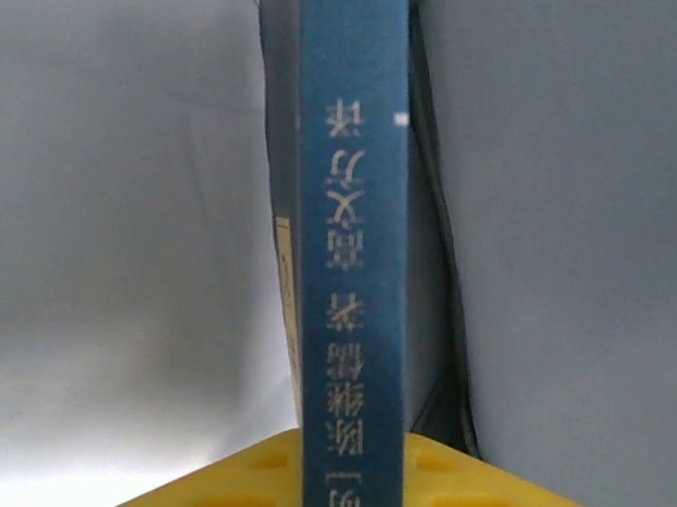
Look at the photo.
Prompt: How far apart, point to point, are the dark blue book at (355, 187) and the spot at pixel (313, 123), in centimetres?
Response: 0.6cm

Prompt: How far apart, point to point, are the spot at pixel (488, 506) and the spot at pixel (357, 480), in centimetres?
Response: 2.7cm

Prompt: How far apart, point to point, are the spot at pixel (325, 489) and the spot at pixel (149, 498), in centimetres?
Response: 3.0cm

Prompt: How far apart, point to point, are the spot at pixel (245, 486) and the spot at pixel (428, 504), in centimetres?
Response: 2.2cm

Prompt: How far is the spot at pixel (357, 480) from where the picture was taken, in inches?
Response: 2.0in

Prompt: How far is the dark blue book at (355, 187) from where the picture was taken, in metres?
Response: 0.046m

